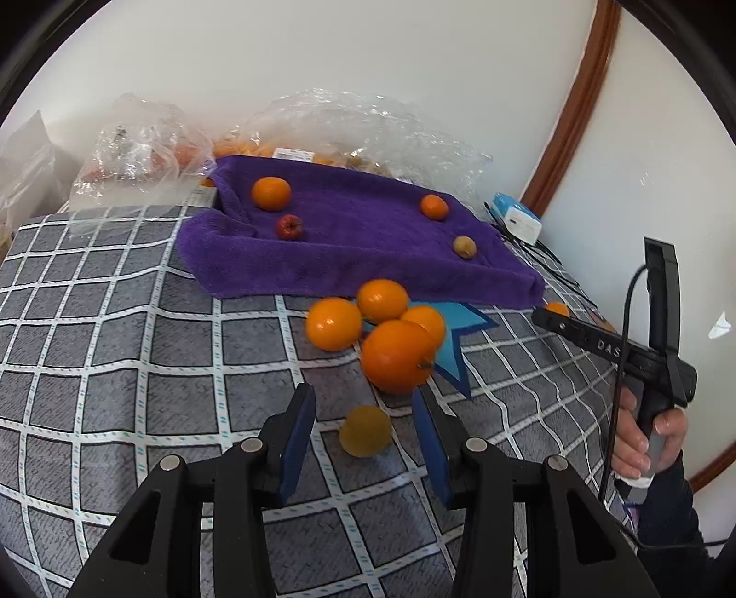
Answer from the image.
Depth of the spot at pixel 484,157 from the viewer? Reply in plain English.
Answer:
The z-distance from the camera to the spot at pixel 484,157 is 424 mm.
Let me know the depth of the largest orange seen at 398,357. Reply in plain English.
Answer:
From the lens, the largest orange seen at 398,357 is about 138 mm away.
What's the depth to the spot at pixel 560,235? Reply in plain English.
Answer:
Judging by eye, the spot at pixel 560,235 is 589 mm from the camera.
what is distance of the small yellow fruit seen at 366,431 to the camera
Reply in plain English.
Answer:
From where the picture was taken, the small yellow fruit seen at 366,431 is about 119 mm away.
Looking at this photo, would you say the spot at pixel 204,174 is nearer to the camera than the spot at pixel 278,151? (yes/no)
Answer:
Yes
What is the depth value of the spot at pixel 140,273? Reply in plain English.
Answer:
The spot at pixel 140,273 lies at roughly 152 mm from the camera.
